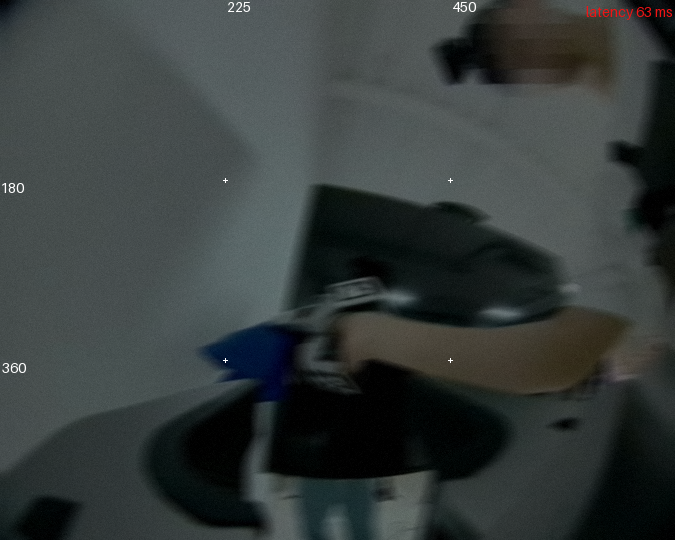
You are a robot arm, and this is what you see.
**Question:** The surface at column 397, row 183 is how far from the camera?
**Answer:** Approximately 1.86 metres.

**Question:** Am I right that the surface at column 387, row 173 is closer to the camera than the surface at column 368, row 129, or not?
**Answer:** No.

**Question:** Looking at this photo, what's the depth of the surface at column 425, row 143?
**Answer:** Approximately 1.43 metres.

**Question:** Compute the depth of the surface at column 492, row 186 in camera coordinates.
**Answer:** Approximately 1.61 metres.

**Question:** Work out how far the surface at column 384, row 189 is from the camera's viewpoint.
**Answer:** Approximately 1.94 metres.

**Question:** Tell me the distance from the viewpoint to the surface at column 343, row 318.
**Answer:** Approximately 0.26 metres.

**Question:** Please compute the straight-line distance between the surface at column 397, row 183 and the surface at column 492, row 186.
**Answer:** Approximately 1.04 metres.

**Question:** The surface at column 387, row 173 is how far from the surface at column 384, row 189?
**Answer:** Approximately 0.19 metres.

